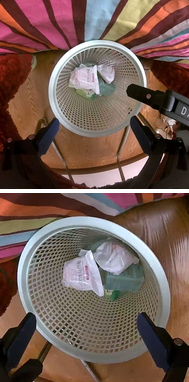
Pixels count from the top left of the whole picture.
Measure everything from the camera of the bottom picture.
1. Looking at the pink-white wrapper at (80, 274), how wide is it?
~0.079 m
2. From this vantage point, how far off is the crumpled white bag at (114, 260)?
~0.257 m
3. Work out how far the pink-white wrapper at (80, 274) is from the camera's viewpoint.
~0.279 m
